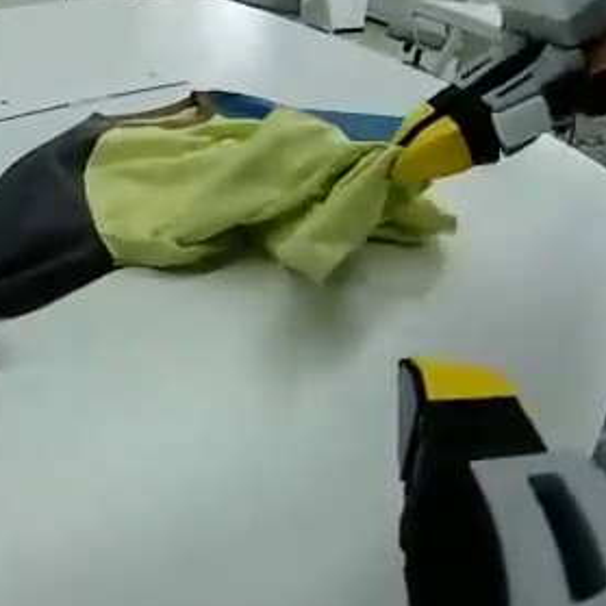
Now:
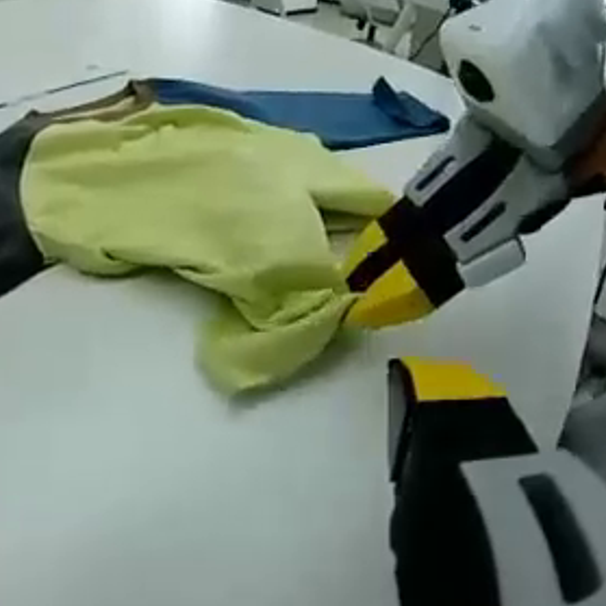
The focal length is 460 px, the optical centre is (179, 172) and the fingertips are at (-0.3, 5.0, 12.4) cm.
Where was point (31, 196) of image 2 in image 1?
[97, 198]
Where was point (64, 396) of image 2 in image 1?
[127, 392]
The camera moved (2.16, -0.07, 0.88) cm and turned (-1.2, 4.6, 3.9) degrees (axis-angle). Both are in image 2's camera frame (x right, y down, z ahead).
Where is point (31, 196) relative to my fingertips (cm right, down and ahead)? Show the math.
Same point in image 1: (97, 198)
Lens distortion: too large to triangulate
Estimated depth ~ 33.6 cm
Right of the camera ~ -11.2 cm
Down from the camera ~ 1.8 cm
Offset = (right, down, depth) - fingertips = (-11.2, 1.8, 33.6) - (-0.3, 5.0, 12.4) = (-10.9, -3.2, 21.2) cm
Between the fingers? no
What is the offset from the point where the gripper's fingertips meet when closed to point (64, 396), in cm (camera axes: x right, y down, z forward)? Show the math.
Same point in image 1: (127, 392)
Lens distortion: too large to triangulate
Estimated depth ~ 20.5 cm
Right of the camera ~ -5.8 cm
Down from the camera ~ 11.2 cm
Offset = (right, down, depth) - fingertips = (-5.8, 11.2, 20.5) - (-0.3, 5.0, 12.4) = (-5.5, 6.2, 8.1) cm
Between the fingers? no
